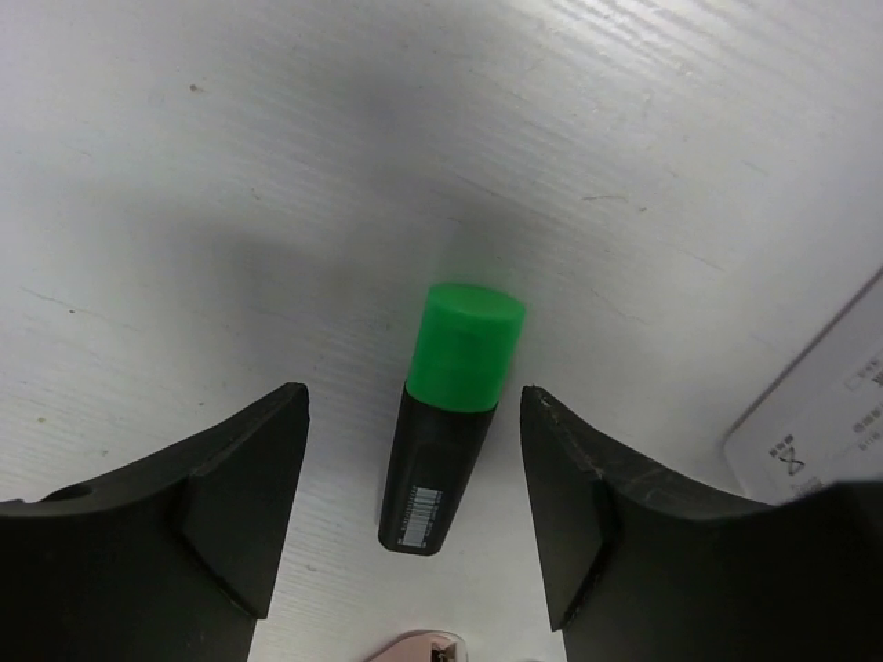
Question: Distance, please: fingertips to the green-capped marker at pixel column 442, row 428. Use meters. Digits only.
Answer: 0.014

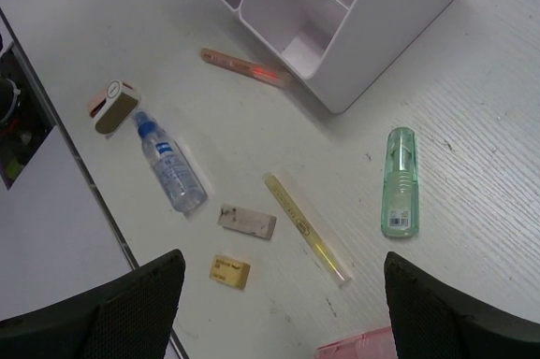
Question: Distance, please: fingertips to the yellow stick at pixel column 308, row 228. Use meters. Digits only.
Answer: 0.155

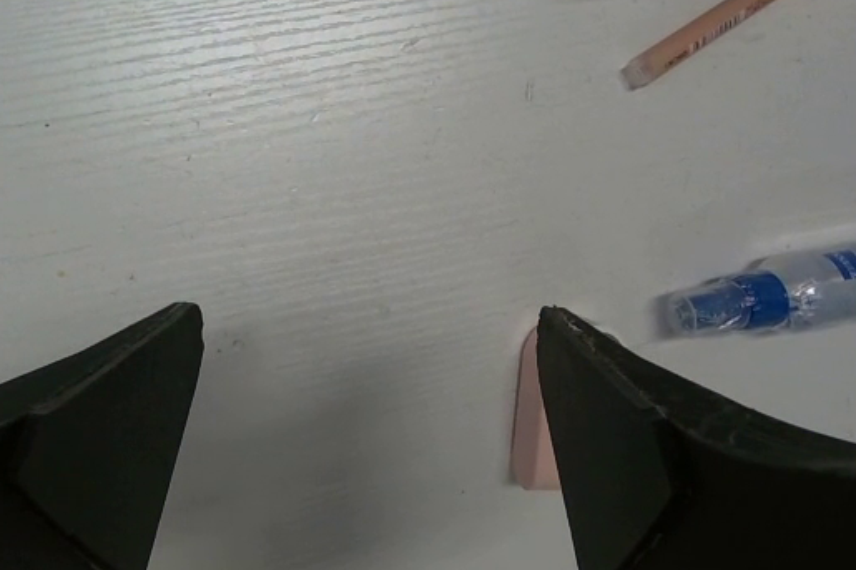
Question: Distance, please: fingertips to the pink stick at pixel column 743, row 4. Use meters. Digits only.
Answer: 0.215

